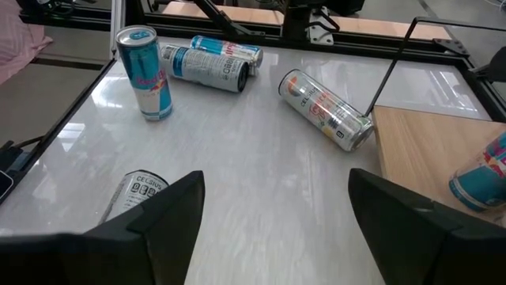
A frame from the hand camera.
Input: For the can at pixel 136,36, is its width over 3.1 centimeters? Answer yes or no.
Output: Yes.
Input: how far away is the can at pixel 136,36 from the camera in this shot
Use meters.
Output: About 0.33 meters from the camera.
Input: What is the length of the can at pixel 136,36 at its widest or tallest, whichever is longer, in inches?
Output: I'd guess 5 inches.
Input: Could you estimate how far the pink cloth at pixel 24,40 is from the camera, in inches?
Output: It's about 73 inches away.
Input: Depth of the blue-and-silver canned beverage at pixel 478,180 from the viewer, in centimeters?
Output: About 27 centimeters from the camera.
